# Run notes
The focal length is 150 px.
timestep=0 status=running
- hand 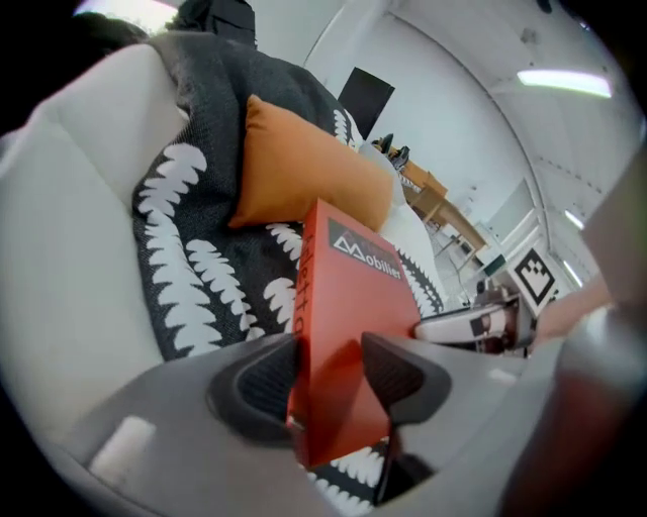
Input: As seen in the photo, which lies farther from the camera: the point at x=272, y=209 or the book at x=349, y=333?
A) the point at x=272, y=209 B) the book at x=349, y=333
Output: A
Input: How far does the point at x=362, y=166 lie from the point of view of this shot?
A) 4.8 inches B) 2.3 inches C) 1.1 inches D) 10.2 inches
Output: D
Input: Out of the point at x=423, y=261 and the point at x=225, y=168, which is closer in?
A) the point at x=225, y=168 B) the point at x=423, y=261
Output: A
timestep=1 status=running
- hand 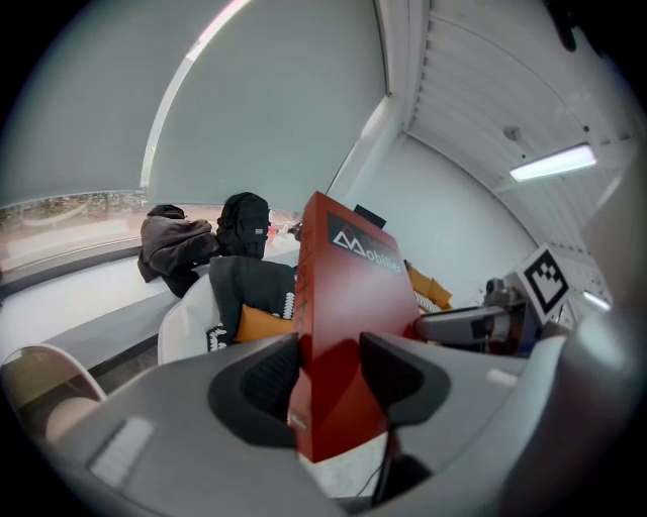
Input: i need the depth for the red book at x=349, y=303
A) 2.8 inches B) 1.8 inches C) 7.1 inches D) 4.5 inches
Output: D
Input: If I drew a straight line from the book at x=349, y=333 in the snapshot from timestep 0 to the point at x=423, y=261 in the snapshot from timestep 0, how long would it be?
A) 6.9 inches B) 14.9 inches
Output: B
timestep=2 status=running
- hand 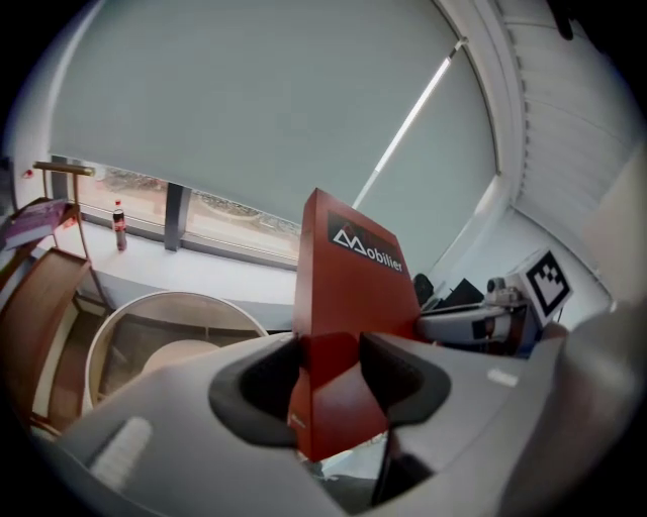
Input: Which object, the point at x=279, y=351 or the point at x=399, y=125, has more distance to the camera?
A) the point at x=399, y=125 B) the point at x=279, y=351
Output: A
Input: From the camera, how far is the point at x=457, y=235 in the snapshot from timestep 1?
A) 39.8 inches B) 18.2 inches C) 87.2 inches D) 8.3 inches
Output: C
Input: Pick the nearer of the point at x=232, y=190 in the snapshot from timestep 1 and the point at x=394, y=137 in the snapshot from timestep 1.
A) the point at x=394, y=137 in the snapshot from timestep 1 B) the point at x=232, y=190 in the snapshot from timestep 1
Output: B
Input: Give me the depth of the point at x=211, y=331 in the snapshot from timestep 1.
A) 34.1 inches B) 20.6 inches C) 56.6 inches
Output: B
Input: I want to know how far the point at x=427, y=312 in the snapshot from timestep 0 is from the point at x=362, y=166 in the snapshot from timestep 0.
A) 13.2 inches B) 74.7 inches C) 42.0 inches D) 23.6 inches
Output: A
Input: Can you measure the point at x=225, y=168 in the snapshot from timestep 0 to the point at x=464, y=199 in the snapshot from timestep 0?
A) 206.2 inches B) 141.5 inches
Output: B
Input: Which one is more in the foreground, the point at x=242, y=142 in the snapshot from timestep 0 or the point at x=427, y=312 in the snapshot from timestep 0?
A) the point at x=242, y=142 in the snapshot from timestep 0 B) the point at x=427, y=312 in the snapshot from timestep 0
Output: A
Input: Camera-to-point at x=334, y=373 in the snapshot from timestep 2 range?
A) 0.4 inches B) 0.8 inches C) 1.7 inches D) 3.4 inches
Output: D
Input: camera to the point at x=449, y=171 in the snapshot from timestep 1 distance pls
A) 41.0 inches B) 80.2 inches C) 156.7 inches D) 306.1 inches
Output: B
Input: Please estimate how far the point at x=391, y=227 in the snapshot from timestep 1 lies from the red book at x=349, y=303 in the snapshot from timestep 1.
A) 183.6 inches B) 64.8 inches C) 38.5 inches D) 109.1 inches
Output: D
